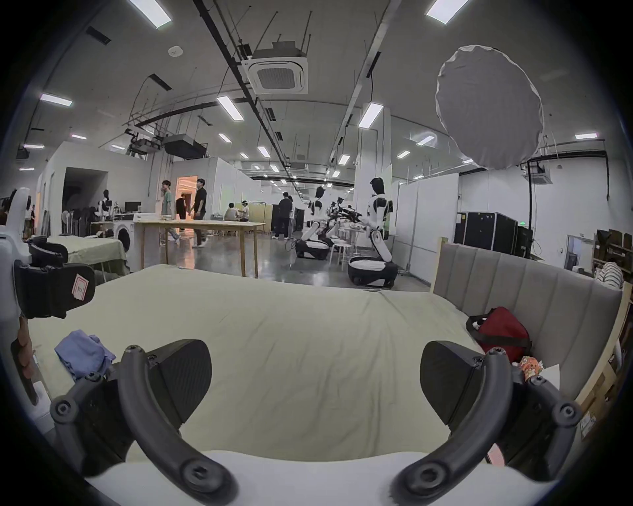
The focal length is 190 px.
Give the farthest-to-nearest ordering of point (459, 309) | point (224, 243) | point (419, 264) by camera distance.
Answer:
point (224, 243)
point (419, 264)
point (459, 309)

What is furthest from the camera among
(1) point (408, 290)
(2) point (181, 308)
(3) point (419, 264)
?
(3) point (419, 264)

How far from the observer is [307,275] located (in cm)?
290.7

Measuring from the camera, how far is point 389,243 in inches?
164.35

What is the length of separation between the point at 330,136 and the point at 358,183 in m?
3.374

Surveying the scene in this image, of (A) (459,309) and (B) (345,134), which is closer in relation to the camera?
(A) (459,309)

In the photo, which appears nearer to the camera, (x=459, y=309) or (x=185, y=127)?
(x=459, y=309)

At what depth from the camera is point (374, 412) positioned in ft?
0.959

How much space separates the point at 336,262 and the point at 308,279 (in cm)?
125.1

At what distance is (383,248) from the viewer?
2.545 metres

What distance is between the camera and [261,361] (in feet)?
1.428

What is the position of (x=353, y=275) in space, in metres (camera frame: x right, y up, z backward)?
(0.522, -0.313, -2.572)

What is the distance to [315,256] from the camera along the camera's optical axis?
12.843 feet

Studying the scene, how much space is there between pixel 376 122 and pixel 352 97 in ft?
6.500

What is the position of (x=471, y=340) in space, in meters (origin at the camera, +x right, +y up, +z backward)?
(0.612, -0.346, -0.519)

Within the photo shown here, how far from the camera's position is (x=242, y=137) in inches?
279.87

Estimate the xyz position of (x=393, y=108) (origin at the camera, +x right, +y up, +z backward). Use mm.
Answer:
(2620, 4922, -4785)

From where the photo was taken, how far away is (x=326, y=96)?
465.0 centimetres

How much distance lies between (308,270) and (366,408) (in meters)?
2.835

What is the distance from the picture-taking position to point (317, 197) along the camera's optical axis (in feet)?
12.806

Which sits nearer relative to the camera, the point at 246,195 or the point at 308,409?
the point at 308,409

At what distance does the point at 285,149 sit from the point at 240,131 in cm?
231.7

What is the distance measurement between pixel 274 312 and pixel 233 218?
6.373 meters
